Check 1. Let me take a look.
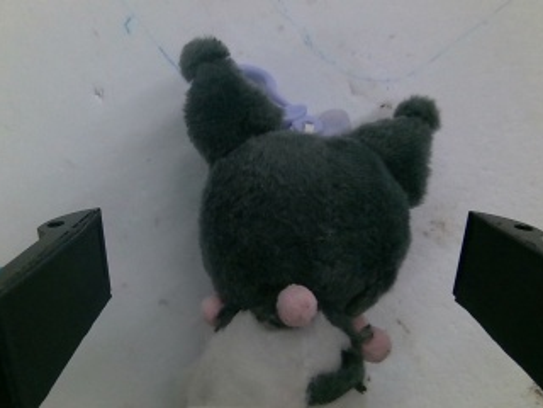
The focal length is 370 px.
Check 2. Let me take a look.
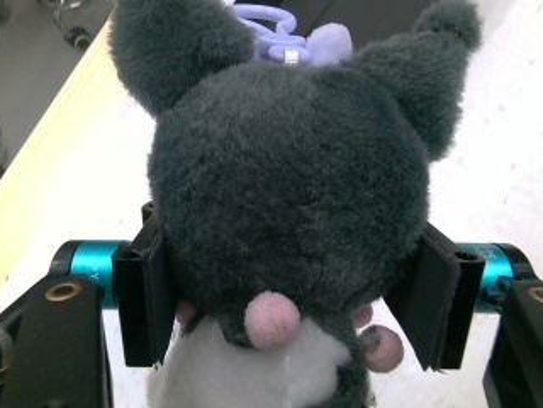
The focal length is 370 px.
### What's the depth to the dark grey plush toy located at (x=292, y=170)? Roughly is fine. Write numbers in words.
two inches

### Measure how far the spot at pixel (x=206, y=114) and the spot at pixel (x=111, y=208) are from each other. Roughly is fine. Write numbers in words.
eleven inches

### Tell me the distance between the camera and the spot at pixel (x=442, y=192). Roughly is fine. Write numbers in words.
eleven inches

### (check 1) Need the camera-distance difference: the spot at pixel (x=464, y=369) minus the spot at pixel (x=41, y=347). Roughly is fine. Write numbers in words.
three inches

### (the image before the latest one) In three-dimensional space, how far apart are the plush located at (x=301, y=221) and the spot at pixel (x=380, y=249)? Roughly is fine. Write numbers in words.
one inch

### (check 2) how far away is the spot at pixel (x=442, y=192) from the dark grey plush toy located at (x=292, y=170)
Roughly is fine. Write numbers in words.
ten inches

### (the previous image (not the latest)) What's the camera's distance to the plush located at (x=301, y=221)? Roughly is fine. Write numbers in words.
four inches

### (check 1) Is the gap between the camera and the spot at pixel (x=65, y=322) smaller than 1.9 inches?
no

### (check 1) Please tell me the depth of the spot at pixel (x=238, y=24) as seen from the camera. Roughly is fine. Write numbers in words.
six inches

